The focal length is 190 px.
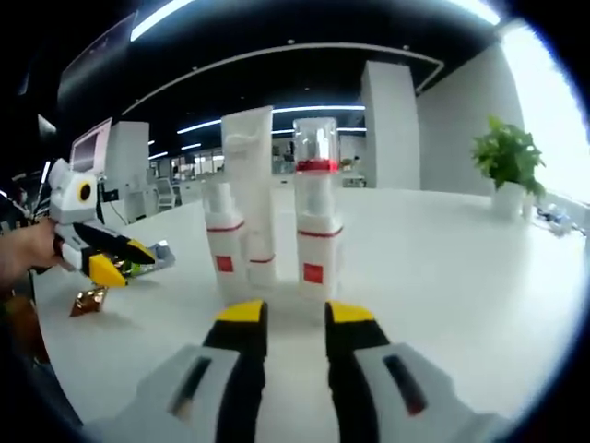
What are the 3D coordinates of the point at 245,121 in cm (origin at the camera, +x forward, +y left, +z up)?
(16.4, 4.6, 9.3)

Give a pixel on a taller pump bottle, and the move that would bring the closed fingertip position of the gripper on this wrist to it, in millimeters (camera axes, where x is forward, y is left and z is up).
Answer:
[316, 221], offset (-6, -3, 54)

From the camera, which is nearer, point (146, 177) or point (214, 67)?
point (214, 67)

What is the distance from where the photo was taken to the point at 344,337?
0.074 meters

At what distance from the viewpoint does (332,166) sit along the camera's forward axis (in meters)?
0.153

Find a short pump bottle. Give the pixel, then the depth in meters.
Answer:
(224,245), 0.145 meters

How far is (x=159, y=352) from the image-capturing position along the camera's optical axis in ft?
0.354

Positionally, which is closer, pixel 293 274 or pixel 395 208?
pixel 293 274

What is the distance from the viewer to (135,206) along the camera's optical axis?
3264mm

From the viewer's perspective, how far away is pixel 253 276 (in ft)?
0.650

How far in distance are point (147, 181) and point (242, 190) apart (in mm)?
4213

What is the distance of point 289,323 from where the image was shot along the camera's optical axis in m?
0.160

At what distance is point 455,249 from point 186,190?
321.8 centimetres

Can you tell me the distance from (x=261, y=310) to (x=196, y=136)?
5.636 m

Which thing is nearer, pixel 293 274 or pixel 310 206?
pixel 310 206

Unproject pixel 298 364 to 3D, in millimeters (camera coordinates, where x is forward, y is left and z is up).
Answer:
(116, -3, -108)

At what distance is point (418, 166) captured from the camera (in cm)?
226.9

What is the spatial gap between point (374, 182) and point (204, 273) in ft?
8.816

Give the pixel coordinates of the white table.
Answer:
(479,268)

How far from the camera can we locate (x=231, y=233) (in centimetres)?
14.5

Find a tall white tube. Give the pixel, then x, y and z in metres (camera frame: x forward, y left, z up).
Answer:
[249,175], at (0.173, 0.041, 0.040)
